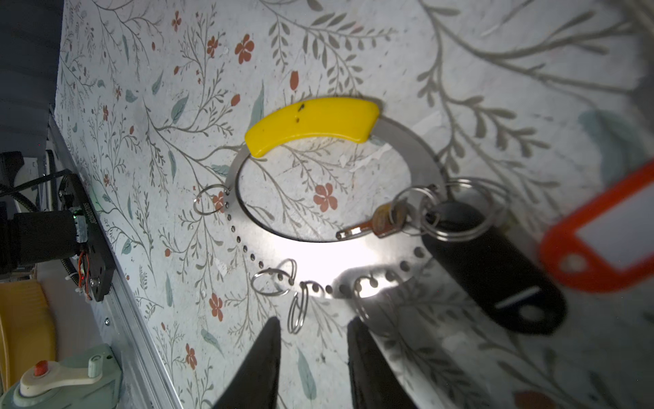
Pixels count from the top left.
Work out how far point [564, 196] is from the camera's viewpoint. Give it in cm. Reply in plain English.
Point [564, 196] is at a depth of 7.1 cm.

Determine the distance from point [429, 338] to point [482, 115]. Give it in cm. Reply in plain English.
The distance from point [429, 338] to point [482, 115] is 8.3 cm.

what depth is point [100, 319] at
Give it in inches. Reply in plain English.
The z-distance from the camera to point [100, 319] is 12.5 in.

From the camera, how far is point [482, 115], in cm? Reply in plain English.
From the lens, point [482, 115] is about 8.1 cm away.

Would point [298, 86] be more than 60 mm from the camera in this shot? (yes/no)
yes

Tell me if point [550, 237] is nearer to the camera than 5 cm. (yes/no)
no

